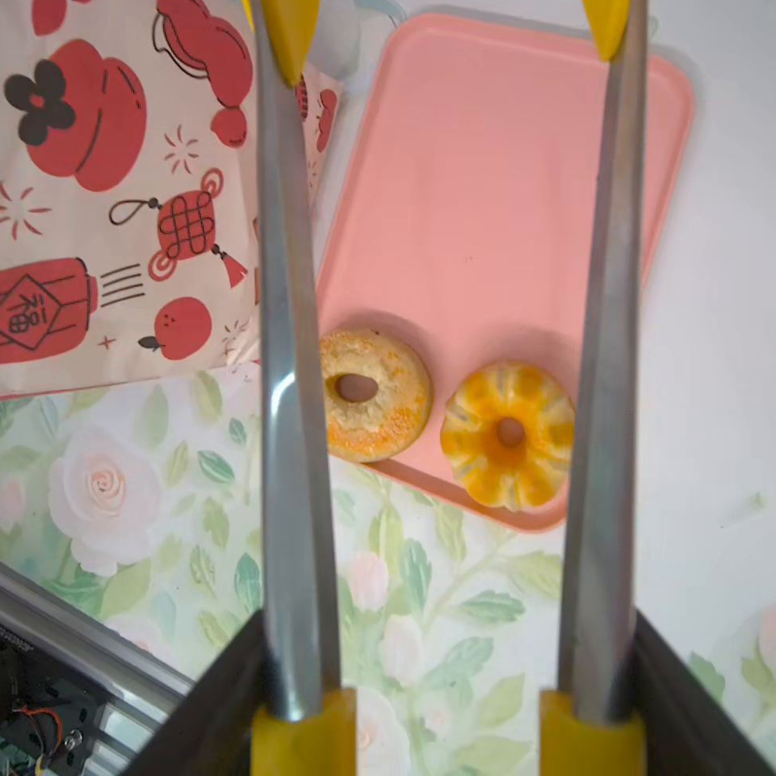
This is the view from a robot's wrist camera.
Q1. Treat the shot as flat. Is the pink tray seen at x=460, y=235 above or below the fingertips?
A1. above

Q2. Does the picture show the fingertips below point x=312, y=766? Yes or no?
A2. no

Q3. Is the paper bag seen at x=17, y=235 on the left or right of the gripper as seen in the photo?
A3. left

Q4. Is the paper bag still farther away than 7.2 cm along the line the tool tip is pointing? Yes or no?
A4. yes

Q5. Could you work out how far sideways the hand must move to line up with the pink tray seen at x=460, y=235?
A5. right: 0.8 cm

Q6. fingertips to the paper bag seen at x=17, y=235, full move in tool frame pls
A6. left: 17.0 cm, up: 2.3 cm and forward: 13.7 cm

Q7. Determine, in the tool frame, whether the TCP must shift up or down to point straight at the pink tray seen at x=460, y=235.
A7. down

